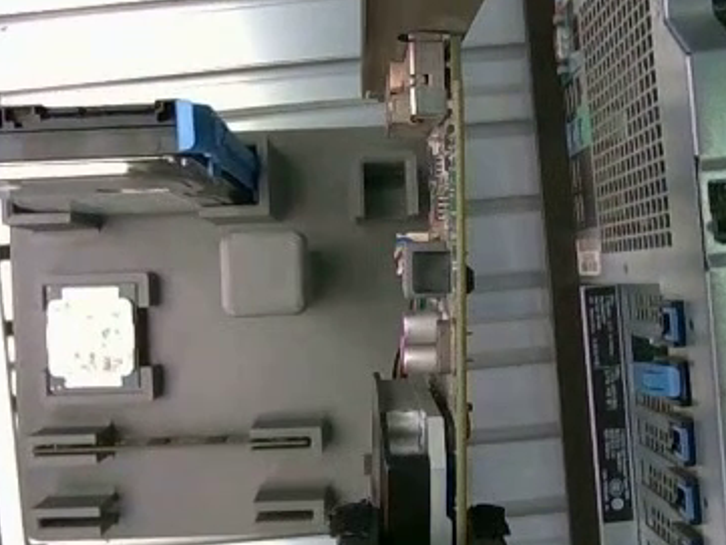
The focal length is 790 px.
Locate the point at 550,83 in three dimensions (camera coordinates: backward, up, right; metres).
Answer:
(-0.393, 0.094, 0.093)

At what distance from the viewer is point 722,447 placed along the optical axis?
24.1 centimetres

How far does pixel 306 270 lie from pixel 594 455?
204 millimetres

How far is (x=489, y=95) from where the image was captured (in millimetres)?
411

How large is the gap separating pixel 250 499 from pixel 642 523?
19.7 cm

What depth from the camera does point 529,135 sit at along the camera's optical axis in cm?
40.9

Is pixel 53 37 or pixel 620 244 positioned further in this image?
pixel 53 37

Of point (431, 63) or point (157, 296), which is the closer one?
point (431, 63)

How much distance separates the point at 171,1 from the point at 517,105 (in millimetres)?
188

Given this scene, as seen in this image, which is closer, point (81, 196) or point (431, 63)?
point (431, 63)

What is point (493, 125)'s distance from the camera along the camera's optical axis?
16.18 inches

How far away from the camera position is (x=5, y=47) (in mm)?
420

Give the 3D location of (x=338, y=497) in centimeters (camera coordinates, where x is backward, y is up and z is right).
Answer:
(-40.5, -11.6, -1.2)

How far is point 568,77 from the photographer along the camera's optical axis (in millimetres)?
383

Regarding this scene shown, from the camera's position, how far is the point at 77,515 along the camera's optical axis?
0.385m

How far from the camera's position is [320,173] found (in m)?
0.410

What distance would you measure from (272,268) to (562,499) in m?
0.226

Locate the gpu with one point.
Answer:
[443,304]
